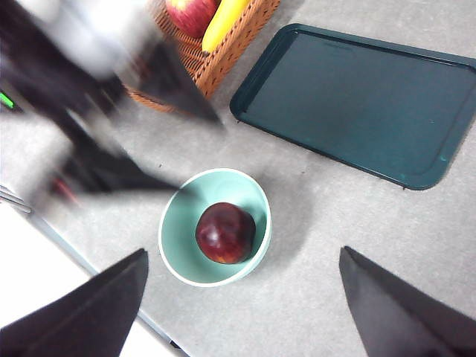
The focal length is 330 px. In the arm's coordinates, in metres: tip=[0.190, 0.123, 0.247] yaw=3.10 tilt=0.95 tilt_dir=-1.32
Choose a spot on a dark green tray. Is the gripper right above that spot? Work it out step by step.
Dark green tray: pixel (357, 104)
Spot straight below the gripper: (335, 326)
Error right in the picture ≈ 0.057 m
Error up in the picture ≈ 0.231 m
Picture right, in the arm's axes = (cos(yaw), sin(yaw)) = (cos(3.10), sin(3.10)) = (-0.999, 0.042)
Picture up, in the arm's axes = (-sin(yaw), cos(yaw)) = (-0.042, -0.999)
Move = error right · picture right + error up · picture up = 0.057 · (-0.999, 0.042) + 0.231 · (-0.042, -0.999) = (-0.067, -0.228) m
Target = tip + move = (0.190, 0.123) + (-0.067, -0.228) = (0.123, -0.105) m
Distance to move = √((-0.067)² + (-0.228)²) = 0.238 m
Lined up (within 0.02 m)? 0.238 ≥ 0.02, so no
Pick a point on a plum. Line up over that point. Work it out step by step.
Plum: pixel (225, 233)
Spot straight below the gripper: (335, 326)
Error right in the picture ≈ -0.085 m
Error up in the picture ≈ 0.079 m
Picture right, in the arm's axes = (cos(yaw), sin(yaw)) = (cos(3.10), sin(3.10)) = (-0.999, 0.042)
Picture up, in the arm's axes = (-sin(yaw), cos(yaw)) = (-0.042, -0.999)
Move = error right · picture right + error up · picture up = -0.085 · (-0.999, 0.042) + 0.079 · (-0.042, -0.999) = (0.082, -0.082) m
Target = tip + move = (0.190, 0.123) + (0.082, -0.082) = (0.272, 0.041) m
Distance to move = √(0.082² + (-0.082)²) = 0.116 m
Lined up before moving (within 0.02 m)? 0.116 ≥ 0.02, so no
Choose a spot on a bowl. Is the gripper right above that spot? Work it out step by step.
Bowl: pixel (178, 238)
Spot straight below the gripper: (335, 326)
Error right in the picture ≈ -0.158 m
Error up in the picture ≈ 0.094 m
Picture right, in the arm's axes = (cos(yaw), sin(yaw)) = (cos(3.10), sin(3.10)) = (-0.999, 0.042)
Picture up, in the arm's axes = (-sin(yaw), cos(yaw)) = (-0.042, -0.999)
Move = error right · picture right + error up · picture up = -0.158 · (-0.999, 0.042) + 0.094 · (-0.042, -0.999) = (0.154, -0.101) m
Target = tip + move = (0.190, 0.123) + (0.154, -0.101) = (0.344, 0.022) m
Distance to move = √(0.154² + (-0.101)²) = 0.184 m
Lined up (within 0.02 m)? 0.184 ≥ 0.02, so no
